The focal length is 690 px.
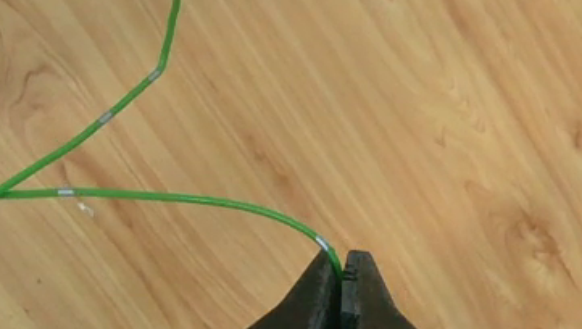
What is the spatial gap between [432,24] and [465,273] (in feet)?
0.483

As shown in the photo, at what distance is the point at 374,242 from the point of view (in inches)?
15.28

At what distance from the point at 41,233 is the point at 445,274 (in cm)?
21.7

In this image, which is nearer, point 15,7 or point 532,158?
point 15,7

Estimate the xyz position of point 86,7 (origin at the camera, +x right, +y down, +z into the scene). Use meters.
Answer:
(-0.101, -0.079, 0.364)

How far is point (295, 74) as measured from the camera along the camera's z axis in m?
0.384

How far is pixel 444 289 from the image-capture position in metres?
0.395

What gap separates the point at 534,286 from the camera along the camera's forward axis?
0.407m

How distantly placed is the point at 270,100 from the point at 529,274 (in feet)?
0.615

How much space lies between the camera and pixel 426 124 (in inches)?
15.68

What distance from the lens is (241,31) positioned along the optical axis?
380 millimetres

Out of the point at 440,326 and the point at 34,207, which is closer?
the point at 34,207

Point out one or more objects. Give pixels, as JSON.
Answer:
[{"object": "green cable", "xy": [181, 199]}]

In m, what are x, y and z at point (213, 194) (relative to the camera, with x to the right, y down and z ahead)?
(-0.039, 0.016, 0.371)

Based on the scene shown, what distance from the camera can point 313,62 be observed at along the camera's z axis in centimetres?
38.7

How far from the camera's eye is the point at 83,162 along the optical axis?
35.9 cm

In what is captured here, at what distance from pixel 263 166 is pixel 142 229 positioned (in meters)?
0.070

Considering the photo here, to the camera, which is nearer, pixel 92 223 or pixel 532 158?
pixel 92 223
